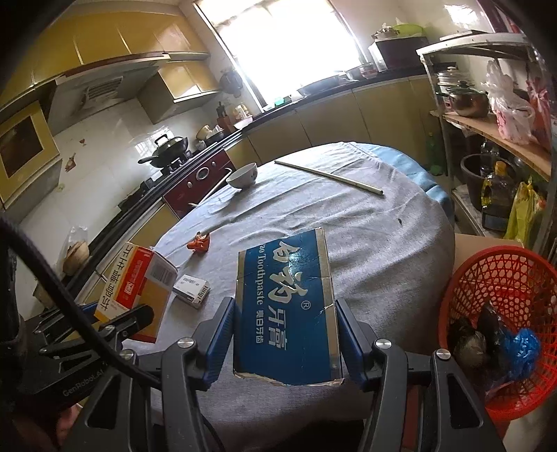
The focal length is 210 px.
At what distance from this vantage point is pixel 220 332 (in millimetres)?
87

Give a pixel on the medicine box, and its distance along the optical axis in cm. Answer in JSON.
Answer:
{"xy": [139, 281], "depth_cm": 14.7}

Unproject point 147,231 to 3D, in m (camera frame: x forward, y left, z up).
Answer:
(0.712, 0.519, 0.055)

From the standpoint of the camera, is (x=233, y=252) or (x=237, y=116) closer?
(x=233, y=252)

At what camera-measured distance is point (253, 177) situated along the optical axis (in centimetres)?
66.8

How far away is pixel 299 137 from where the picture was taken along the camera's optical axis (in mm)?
1387

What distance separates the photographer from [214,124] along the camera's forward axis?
187.0 centimetres

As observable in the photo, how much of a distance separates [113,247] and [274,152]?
1287 millimetres

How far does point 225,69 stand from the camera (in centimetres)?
150.1

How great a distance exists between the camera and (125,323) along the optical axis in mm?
121

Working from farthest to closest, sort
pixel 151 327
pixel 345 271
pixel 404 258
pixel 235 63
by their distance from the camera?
pixel 235 63, pixel 345 271, pixel 404 258, pixel 151 327

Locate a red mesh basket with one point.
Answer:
(501, 298)

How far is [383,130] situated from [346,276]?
1.393 metres

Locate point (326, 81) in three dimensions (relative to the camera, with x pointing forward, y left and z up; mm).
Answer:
(1151, -308, 1147)

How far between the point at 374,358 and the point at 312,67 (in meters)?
2.182

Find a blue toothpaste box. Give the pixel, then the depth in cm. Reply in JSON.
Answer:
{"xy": [285, 302], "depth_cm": 10.6}

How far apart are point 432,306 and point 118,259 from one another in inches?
12.60

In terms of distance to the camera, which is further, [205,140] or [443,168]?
[205,140]

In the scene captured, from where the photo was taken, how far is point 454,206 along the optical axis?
81.7 centimetres

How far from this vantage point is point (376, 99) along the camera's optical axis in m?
1.060
